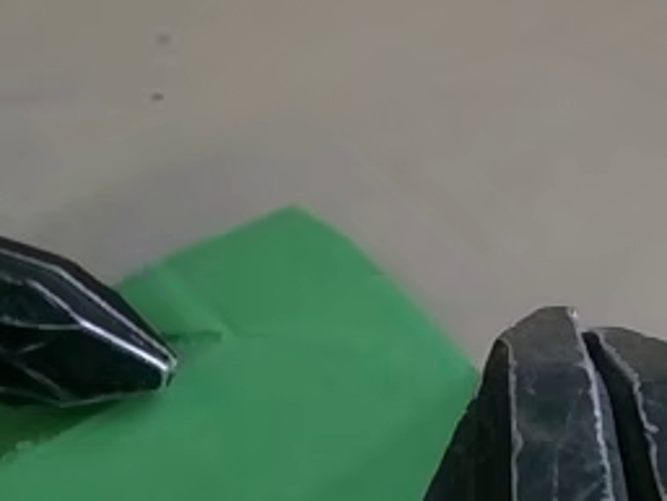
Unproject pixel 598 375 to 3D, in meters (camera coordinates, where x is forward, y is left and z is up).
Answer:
(0.078, -0.021, -0.010)

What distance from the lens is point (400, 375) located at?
0.713 feet

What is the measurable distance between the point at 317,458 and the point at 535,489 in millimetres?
145

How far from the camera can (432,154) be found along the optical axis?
0.280 meters

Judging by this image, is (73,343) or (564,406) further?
(73,343)

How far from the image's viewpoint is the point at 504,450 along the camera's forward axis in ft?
0.230

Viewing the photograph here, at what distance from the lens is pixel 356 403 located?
214mm

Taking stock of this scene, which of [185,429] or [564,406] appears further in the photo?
[185,429]

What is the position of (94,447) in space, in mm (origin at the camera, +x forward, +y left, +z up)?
(221, 48, -41)

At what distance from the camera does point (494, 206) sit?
25.9 centimetres

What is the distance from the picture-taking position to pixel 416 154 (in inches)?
11.09

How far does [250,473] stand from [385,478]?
0.028 metres

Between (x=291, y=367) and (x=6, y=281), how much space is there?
0.059 meters

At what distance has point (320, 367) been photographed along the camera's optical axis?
224 mm

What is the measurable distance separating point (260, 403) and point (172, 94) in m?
0.141

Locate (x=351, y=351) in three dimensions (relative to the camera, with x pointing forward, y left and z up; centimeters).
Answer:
(22.6, -0.5, -2.2)

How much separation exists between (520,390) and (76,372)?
155 millimetres

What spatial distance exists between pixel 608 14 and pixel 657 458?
0.273 meters

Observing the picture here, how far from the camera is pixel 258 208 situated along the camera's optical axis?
0.916ft

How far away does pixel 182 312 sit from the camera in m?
0.245
